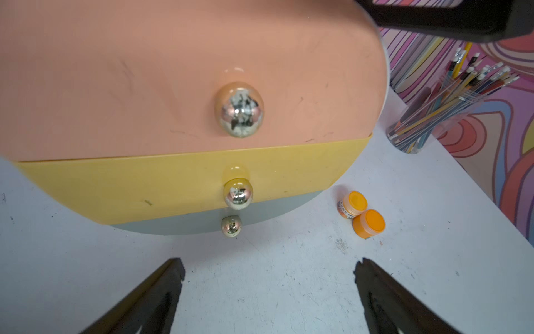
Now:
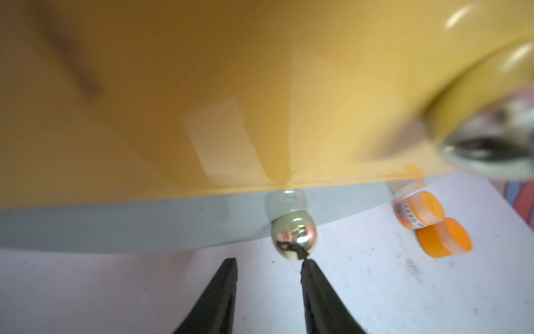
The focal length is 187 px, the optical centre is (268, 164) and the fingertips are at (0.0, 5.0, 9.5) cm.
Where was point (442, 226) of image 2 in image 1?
[363, 215]
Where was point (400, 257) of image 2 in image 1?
[332, 237]
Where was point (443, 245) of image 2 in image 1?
[363, 228]
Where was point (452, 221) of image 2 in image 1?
[372, 211]
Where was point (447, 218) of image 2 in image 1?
[369, 210]
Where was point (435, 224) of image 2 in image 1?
[360, 214]
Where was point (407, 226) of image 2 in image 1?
[344, 216]
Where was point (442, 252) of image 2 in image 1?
[365, 233]
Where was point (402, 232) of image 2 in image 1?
[339, 221]
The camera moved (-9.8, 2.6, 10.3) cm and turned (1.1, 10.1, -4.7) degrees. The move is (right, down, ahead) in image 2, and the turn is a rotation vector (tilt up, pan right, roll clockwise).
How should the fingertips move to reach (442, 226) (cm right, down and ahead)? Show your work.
Same point in image 1: (363, 215)
Lens distortion: small
Corrected for the turn = (363, 215) rotated by (-1.1, -10.1, 4.7) degrees = (321, 221)
Parallax in x = 321 - 442 = -121 px
Pixels from centre = 321 - 268 = 53 px
Depth = (focal length * move right - pixels from centre * move ahead) / parallax = (187 * (-9.8) - 53 * 10.3) / (-121) = (-1832.6 - 545.9) / (-121) = -2378.5 / (-121) = 19.7 cm
Right of the camera ≈ 18.4 cm
Down from the camera ≈ 6.2 cm
From the fingertips = (right, down, depth) - fingertips = (18.4, 6.2, 19.7) - (0.0, 5.0, 9.5) = (18.4, 1.2, 10.2) cm
Between the fingers? no
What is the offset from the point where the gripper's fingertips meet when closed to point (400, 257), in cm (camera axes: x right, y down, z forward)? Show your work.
Same point in image 1: (332, 237)
Lens distortion: small
Corrected for the turn = (332, 237) rotated by (-1.1, -10.1, 4.7) degrees = (291, 242)
Parallax in x = 291 - 400 = -109 px
Pixels from centre = 291 - 268 = 23 px
Depth = (focal length * move right - pixels from centre * move ahead) / parallax = (187 * (-9.8) - 23 * 10.3) / (-109) = (-1832.6 - 236.9) / (-109) = -2069.5 / (-109) = 19.0 cm
Right of the camera ≈ 13.5 cm
Down from the camera ≈ 8.8 cm
From the fingertips = (right, down, depth) - fingertips = (13.5, 8.8, 19.0) - (0.0, 5.0, 9.5) = (13.5, 3.8, 9.5) cm
Between the fingers? no
